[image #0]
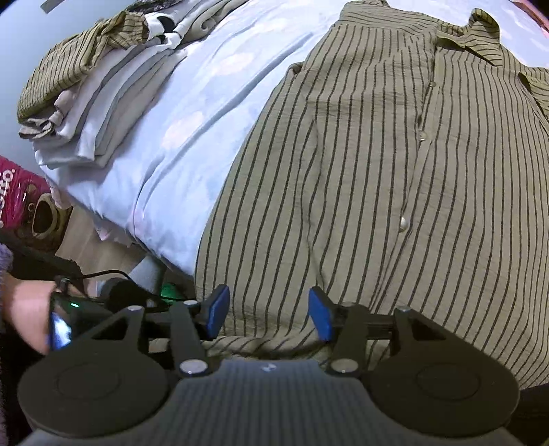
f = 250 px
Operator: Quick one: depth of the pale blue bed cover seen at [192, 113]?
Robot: around 28.2 cm
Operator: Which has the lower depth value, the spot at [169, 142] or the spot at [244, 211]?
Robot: the spot at [244, 211]
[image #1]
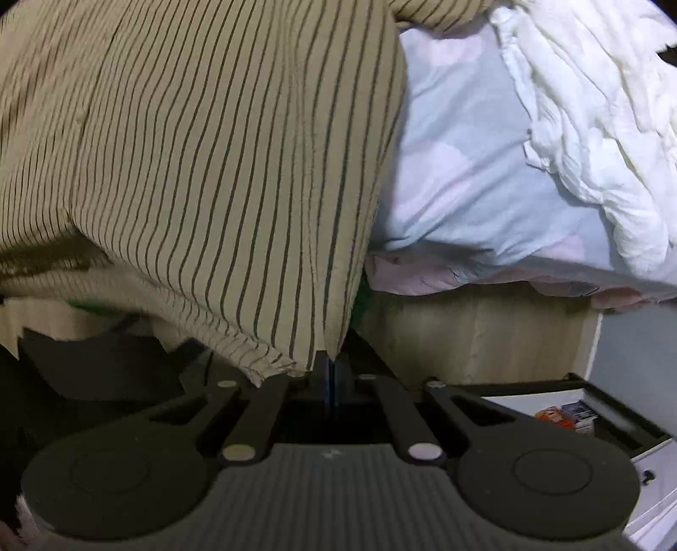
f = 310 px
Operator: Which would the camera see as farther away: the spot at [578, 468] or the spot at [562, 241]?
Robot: the spot at [562, 241]
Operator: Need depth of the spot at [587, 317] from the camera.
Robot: around 70.6 cm
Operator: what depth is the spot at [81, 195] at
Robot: around 23.4 cm
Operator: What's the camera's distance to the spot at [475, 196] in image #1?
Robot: around 22.5 cm
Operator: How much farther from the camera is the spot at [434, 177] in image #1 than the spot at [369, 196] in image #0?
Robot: 4.0 cm
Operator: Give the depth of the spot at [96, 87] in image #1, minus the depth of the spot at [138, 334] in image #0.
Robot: 14.3 cm
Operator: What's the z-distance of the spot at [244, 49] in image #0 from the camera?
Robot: around 30.9 cm
